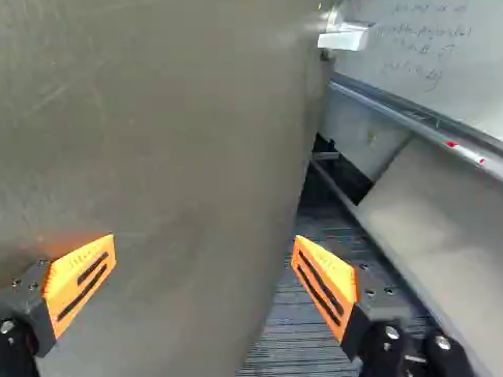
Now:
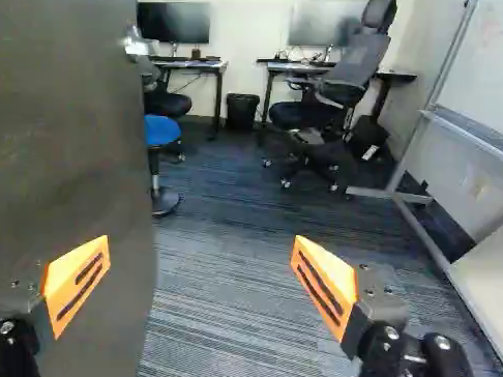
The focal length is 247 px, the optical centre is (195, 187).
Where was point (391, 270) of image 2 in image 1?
[311, 221]
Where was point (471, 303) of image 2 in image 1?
[373, 235]
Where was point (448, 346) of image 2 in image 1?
on the gripper
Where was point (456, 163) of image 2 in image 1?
[352, 119]
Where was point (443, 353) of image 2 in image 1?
on the gripper
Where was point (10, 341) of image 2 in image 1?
on the gripper
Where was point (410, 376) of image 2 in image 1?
on the gripper
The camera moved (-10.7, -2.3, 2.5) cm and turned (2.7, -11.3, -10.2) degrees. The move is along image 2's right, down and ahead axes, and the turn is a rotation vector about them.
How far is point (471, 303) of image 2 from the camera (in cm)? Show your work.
Match in image 1: (373, 235)
Lens distortion: too large to triangulate
Depth ~ 100.6 cm
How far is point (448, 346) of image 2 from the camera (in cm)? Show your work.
Match in image 1: it moves with the camera, so can't triangulate
Depth ~ 9.6 cm
